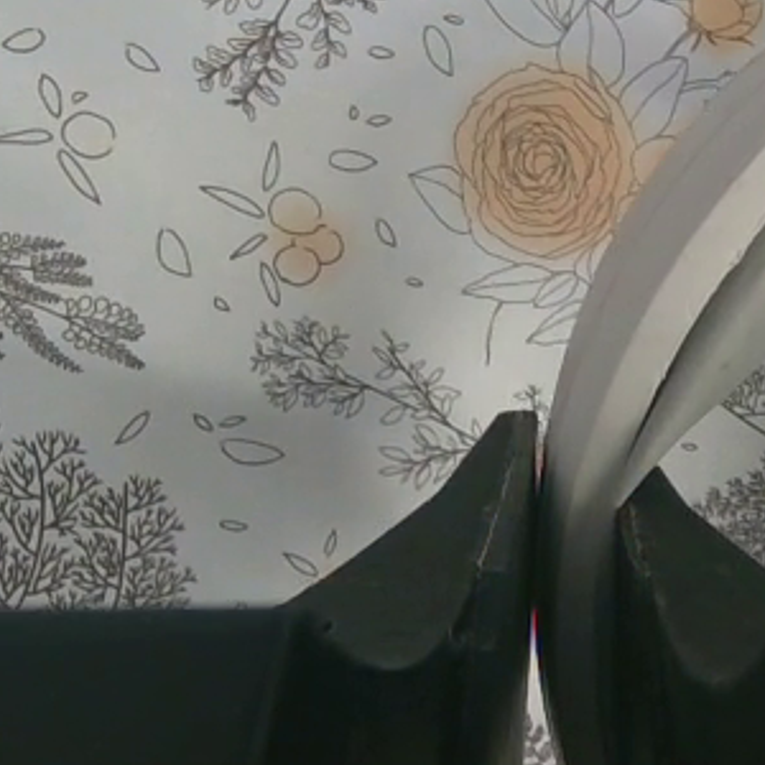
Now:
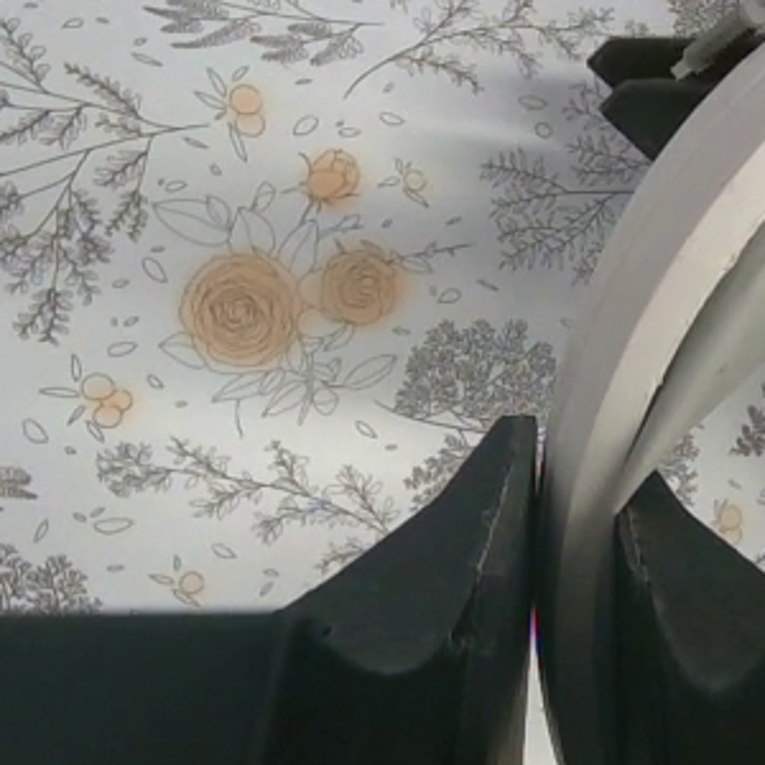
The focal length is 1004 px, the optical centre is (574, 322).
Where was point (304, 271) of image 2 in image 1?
[650, 133]
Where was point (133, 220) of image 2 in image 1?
out of view
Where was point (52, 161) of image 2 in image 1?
out of view
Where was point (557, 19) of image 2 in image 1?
out of view
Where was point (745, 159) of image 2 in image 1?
moved
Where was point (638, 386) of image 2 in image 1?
moved
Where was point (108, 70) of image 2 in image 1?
out of view
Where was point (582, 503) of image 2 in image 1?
moved
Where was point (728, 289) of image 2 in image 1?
moved
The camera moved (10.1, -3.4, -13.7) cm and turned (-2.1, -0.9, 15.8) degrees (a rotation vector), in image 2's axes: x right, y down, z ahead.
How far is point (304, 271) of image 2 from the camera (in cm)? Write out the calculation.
In image 1: (650, 133)
Lens distortion: small
Without the rotation = (650, 133) rotated by (2.1, 0.9, -15.8) degrees = (606, 79)
Disparity in x = 606 − 304 = 302 px
Pixels from centre = 606 − 574 = 32 px
Depth = (focal length × move right − pixels from centre × move ahead) / disparity = (1004 × 10.1 − 32 × (-13.7)) / 302 = (10140.4 − (-438.4)) / 302 = 10578.8 / 302 = 35.0 cm
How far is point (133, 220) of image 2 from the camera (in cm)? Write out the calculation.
In image 1: out of view, so can't triangulate
Estimated depth ≈ 32.7 cm
